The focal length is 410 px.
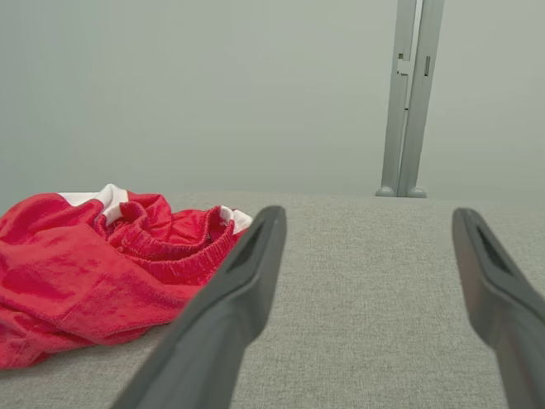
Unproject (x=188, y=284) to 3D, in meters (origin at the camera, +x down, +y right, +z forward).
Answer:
(0.060, -0.061, 0.321)

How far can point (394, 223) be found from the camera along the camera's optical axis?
417mm

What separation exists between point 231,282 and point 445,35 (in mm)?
730

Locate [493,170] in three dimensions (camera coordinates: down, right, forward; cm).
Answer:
(-7.0, 45.3, 76.2)

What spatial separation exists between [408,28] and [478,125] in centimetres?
23.2

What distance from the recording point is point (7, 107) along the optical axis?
83.2cm

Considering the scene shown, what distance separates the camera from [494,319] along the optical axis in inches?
2.85

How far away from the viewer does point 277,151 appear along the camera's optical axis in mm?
805

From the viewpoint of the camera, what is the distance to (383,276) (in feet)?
1.090

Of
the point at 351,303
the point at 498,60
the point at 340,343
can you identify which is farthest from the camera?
the point at 498,60

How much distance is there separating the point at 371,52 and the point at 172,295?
581 millimetres

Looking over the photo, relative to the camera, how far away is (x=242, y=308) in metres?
0.080

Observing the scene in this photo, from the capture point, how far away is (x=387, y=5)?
65.8 cm

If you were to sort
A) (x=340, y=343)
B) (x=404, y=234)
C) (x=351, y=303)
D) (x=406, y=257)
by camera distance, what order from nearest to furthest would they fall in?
1. (x=340, y=343)
2. (x=351, y=303)
3. (x=406, y=257)
4. (x=404, y=234)

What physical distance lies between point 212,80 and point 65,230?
50.9 cm

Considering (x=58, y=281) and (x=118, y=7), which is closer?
(x=58, y=281)

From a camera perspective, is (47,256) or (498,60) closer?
(47,256)

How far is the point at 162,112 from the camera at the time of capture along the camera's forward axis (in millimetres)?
799

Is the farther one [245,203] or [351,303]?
[245,203]

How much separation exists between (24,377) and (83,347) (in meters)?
0.035

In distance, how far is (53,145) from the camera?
2.811 feet

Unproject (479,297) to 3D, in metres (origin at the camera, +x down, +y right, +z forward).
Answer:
(0.020, 0.043, 0.078)

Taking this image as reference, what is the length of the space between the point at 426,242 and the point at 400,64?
444 mm
